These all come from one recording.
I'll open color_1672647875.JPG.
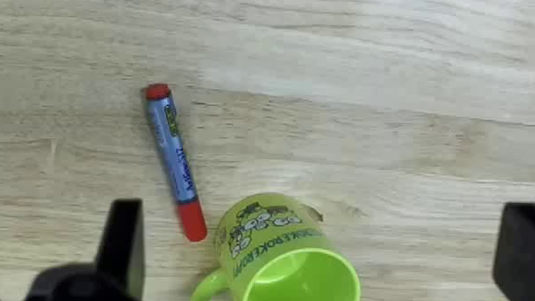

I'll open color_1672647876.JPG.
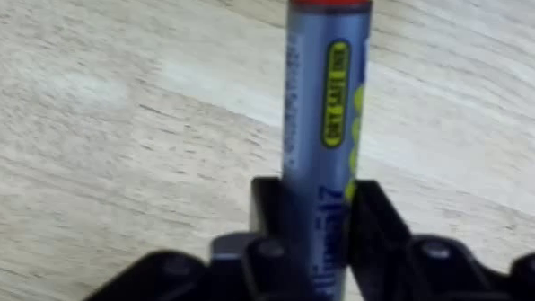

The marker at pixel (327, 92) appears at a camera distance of 15.0 cm.
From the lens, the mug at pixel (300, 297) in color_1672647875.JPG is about 51.4 cm away.
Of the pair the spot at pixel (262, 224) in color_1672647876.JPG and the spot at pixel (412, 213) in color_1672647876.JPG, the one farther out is the spot at pixel (412, 213) in color_1672647876.JPG.
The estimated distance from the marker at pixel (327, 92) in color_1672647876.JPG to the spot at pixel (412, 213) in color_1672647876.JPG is 20.9 cm.
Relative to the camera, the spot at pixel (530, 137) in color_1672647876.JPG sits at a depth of 36.8 cm.
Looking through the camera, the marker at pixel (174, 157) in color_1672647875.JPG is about 48.0 cm away.
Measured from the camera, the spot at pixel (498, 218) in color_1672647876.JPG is 35.6 cm away.
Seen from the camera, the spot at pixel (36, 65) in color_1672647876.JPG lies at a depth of 31.0 cm.
